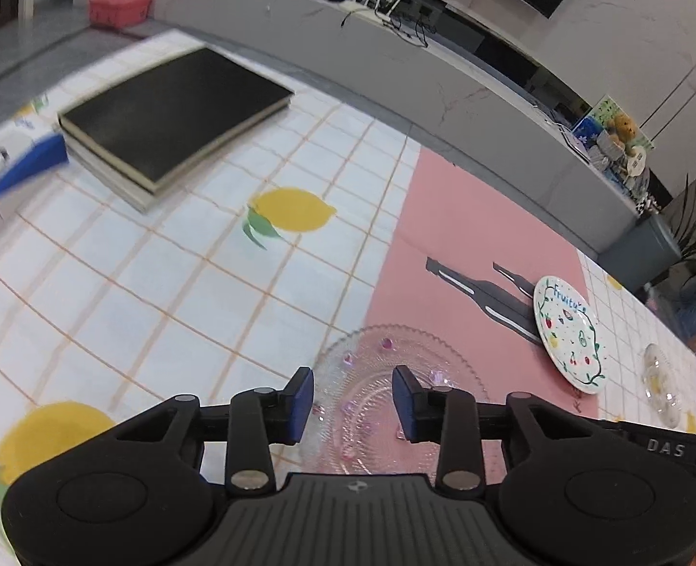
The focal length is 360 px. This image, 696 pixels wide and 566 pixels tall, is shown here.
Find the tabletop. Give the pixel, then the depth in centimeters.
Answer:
(161, 295), 20.9 centimeters

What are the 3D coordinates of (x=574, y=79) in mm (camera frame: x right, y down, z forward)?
(966, -887, 1143)

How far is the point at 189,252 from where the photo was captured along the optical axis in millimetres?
232

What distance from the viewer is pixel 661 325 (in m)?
0.513

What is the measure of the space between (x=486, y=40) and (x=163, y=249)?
1.568 meters

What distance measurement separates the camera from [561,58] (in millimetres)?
1099

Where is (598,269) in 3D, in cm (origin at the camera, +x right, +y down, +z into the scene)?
(40.3, -2.4, 47.9)

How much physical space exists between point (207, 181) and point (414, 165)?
234 mm

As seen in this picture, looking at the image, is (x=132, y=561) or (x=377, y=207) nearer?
(x=132, y=561)

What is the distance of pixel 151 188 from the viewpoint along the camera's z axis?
224 millimetres

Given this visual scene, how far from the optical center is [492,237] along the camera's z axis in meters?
0.384

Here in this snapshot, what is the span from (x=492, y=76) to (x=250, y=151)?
4.628ft

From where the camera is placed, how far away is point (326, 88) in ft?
4.016

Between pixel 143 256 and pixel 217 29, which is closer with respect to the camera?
pixel 143 256

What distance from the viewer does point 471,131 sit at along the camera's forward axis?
4.175ft

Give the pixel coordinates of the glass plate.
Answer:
(373, 395)

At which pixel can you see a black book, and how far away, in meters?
(171, 116), 0.260 meters

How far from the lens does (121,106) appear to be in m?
0.243

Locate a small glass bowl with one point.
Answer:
(662, 384)

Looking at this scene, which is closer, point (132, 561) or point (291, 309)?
point (132, 561)

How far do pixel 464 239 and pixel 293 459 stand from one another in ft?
0.890
